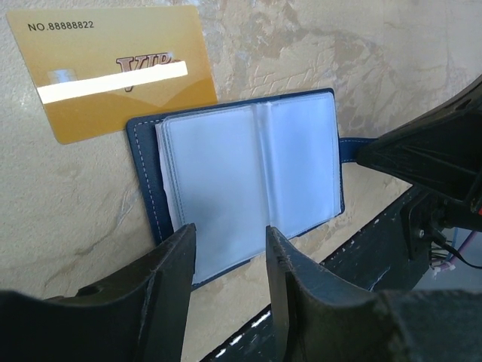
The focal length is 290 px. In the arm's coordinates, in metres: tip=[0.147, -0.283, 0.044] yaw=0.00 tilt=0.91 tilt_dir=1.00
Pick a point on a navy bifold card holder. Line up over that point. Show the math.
Navy bifold card holder: pixel (235, 169)
Spot straight below the gripper: (205, 221)
Offset right in the image ≈ 0.019 m
Offset up in the image ≈ 0.029 m
Image right, in the arm's axes = (cos(yaw), sin(yaw)) = (cos(0.00), sin(0.00)) = (1.000, 0.000)
Image up, in the arm's axes = (-sin(yaw), cos(yaw)) = (0.000, 1.000)
Move = offset right × image right + offset up × image up = 0.019 × (1.000, 0.000) + 0.029 × (0.000, 1.000) = (0.019, 0.029) m
New position = tip + move = (0.147, -0.283) + (0.019, 0.029) = (0.166, -0.254) m
Length of the move = √(0.019² + 0.029²) = 0.035 m
Lined up already (within 0.02 m)? 0.035 ≥ 0.02, so no
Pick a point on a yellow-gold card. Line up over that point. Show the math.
Yellow-gold card: pixel (106, 67)
Spot straight below the gripper: (205, 221)
Offset right in the image ≈ -0.049 m
Offset up in the image ≈ 0.078 m
Image right, in the arm's axes = (cos(yaw), sin(yaw)) = (cos(0.00), sin(0.00)) = (1.000, 0.000)
Image up, in the arm's axes = (-sin(yaw), cos(yaw)) = (0.000, 1.000)
Move = offset right × image right + offset up × image up = -0.049 × (1.000, 0.000) + 0.078 × (0.000, 1.000) = (-0.049, 0.078) m
New position = tip + move = (0.147, -0.283) + (-0.049, 0.078) = (0.098, -0.205) m
Length of the move = √((-0.049)² + 0.078²) = 0.092 m
Lined up already (within 0.02 m)? 0.092 ≥ 0.02, so no
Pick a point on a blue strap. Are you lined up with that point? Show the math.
Blue strap: pixel (350, 145)
Spot straight below the gripper: (205, 221)
Offset right in the image ≈ 0.144 m
Offset up in the image ≈ 0.045 m
Image right, in the arm's axes = (cos(yaw), sin(yaw)) = (cos(0.00), sin(0.00)) = (1.000, 0.000)
Image up, in the arm's axes = (-sin(yaw), cos(yaw)) = (0.000, 1.000)
Move = offset right × image right + offset up × image up = 0.144 × (1.000, 0.000) + 0.045 × (0.000, 1.000) = (0.144, 0.045) m
New position = tip + move = (0.147, -0.283) + (0.144, 0.045) = (0.291, -0.238) m
Length of the move = √(0.144² + 0.045²) = 0.151 m
Lined up (within 0.02 m)? 0.151 ≥ 0.02, so no
